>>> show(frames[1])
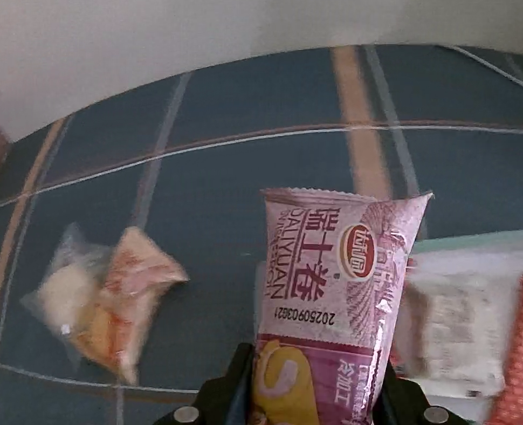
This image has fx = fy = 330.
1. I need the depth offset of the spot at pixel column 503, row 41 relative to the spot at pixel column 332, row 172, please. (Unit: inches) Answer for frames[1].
About 2.2 in further away.
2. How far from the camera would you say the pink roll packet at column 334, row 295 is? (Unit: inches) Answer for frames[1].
Roughly 3.5 in.
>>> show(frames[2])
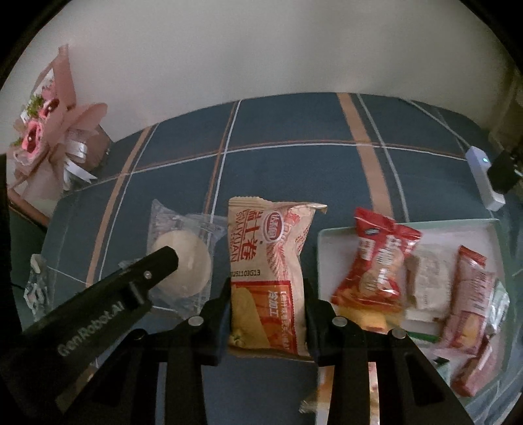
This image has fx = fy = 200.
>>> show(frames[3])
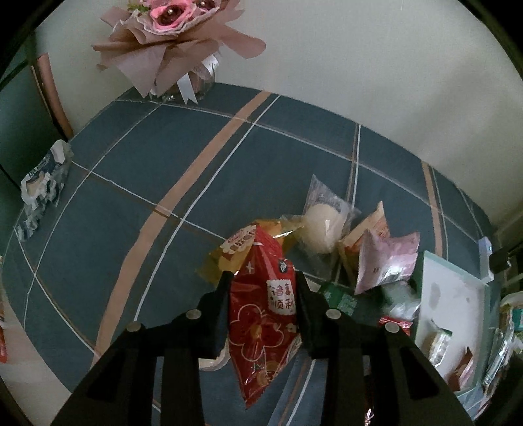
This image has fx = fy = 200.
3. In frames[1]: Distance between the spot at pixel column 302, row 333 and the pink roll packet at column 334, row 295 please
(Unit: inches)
Best guess: 0.5 in.
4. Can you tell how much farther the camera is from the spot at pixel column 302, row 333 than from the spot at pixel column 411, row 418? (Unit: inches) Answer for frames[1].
Estimated 0.9 in.
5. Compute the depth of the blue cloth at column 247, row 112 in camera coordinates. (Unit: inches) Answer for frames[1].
It's roughly 13.5 in from the lens.
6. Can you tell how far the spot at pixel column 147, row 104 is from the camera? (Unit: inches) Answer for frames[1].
It's about 15.7 in away.
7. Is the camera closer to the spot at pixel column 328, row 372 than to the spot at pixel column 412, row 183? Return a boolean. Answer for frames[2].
True
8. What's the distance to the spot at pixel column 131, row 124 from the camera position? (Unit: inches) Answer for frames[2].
About 14.6 in.
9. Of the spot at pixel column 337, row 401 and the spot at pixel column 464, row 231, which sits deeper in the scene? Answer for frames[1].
The spot at pixel column 464, row 231.
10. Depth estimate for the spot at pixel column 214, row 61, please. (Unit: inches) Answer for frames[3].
It's roughly 10.2 in from the lens.
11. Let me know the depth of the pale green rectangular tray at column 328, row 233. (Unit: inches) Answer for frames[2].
7.0 in, roughly.
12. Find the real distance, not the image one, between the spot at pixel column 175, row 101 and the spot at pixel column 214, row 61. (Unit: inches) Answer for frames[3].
About 6.1 in.
